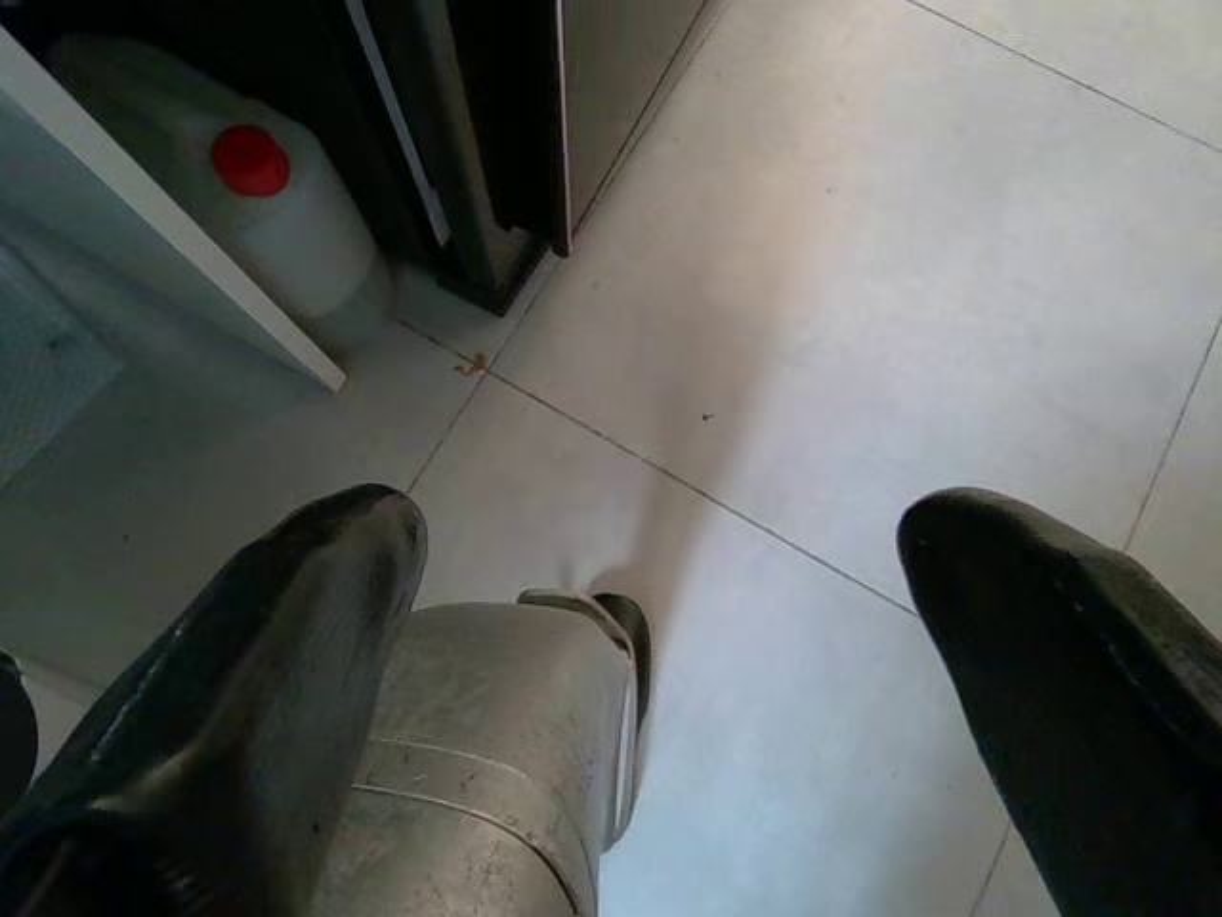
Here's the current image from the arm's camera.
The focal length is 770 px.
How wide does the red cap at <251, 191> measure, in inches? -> 1.7 in
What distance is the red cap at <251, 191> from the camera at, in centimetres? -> 48.1 cm
